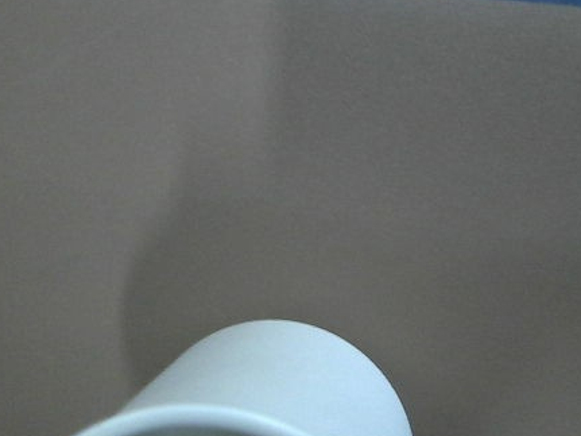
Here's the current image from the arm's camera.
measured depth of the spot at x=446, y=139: 198 mm
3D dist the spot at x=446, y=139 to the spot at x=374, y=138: 24 mm
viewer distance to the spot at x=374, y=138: 202 mm
